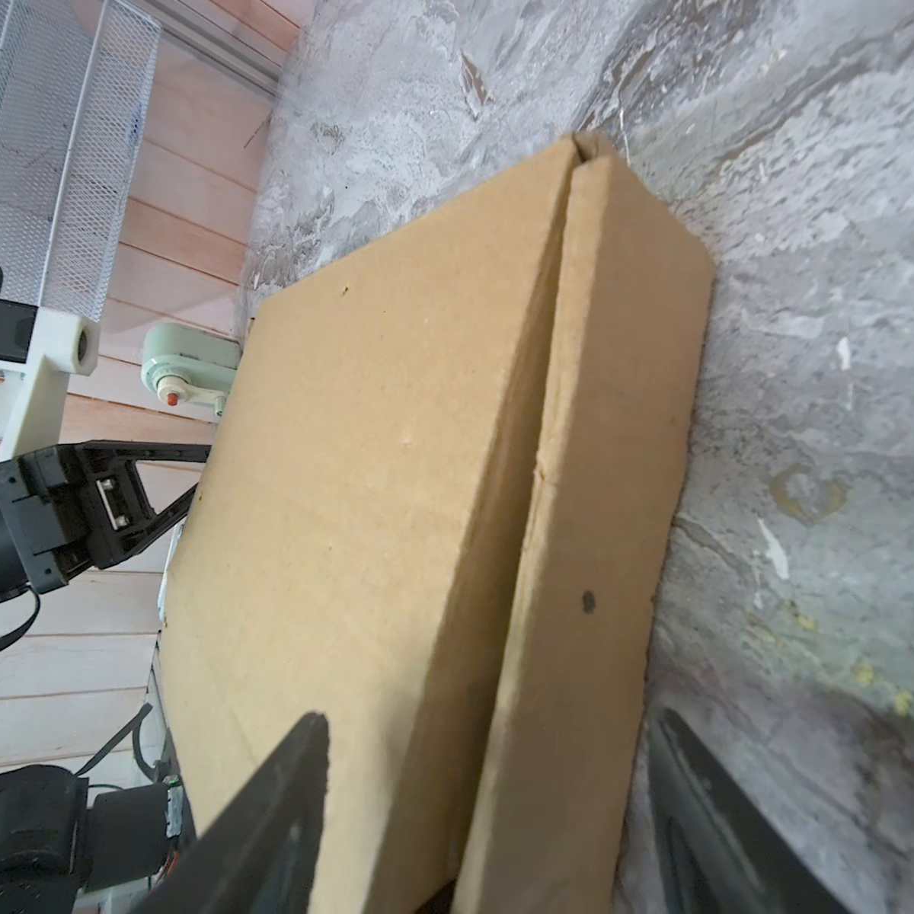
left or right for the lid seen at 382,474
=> I'd say left.
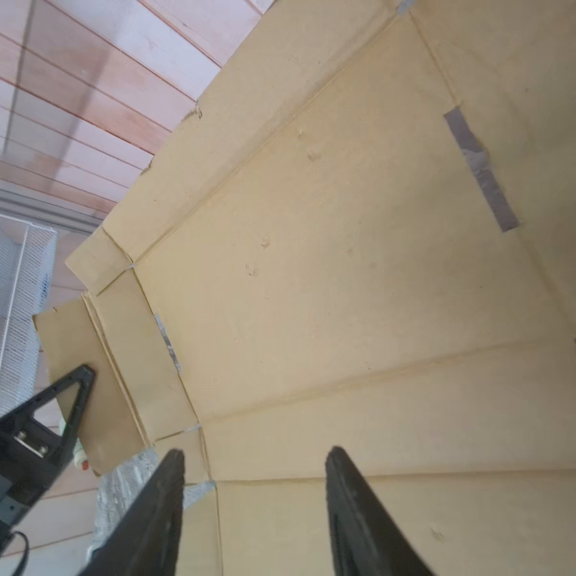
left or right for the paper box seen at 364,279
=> I'd say right.
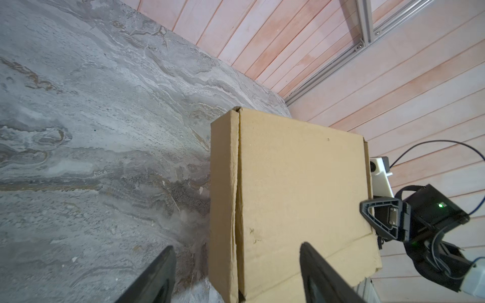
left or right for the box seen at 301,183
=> I'd say right.
